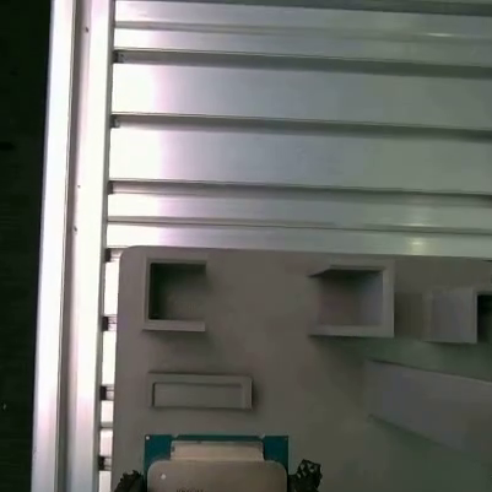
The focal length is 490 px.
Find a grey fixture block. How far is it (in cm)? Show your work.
Pixel: (212, 392)
Edge pixels: (151, 390), (251, 392)
Span in pixels = sqrt((251 - 151)^2 + (392 - 390)^2) = 100 px
Real span ≈ 5.4 cm
Distance = focal length * real span / span in pixels = 490 * 5.4 / 100 = 26.5 cm
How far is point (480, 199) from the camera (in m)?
0.292
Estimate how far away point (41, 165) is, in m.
1.135
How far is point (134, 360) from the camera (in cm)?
27.6
